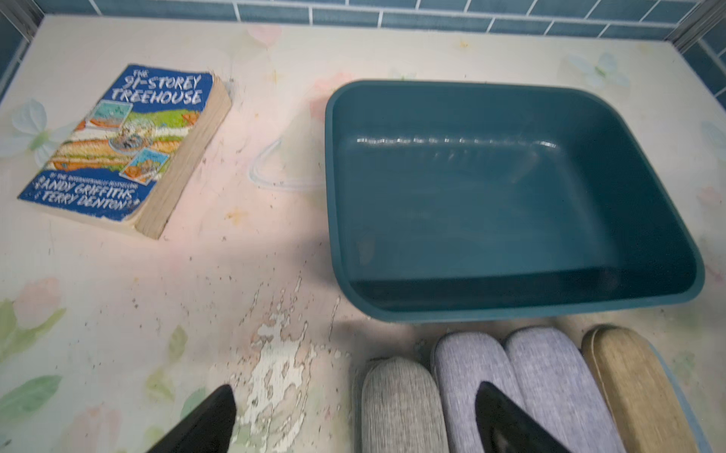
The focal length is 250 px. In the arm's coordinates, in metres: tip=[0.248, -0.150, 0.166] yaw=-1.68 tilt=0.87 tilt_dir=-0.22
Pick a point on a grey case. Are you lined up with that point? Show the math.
Grey case: at (396, 408)
Where the gripper would land, going straight down: (335, 364)
Gap right in the picture ≈ 0.040 m
Gap up in the picture ≈ -0.024 m
Picture right, in the arm's axes = (cos(yaw), sin(yaw)) = (cos(-1.68), sin(-1.68)) = (-0.109, -0.994)
Picture up, in the arm's axes = (-sin(yaw), cos(yaw)) = (0.994, -0.109)
Move = gap right · picture right + gap up · picture up = 0.040 · (-0.109, -0.994) + (-0.024) · (0.994, -0.109) = (-0.028, -0.037) m
Goal = tip + move = (0.248, -0.150) + (-0.028, -0.037) = (0.220, -0.187) m
Distance to move = √((-0.028)² + (-0.037)²) = 0.046 m
Lined up (within 0.02 m)? 0.046 ≥ 0.02, so no
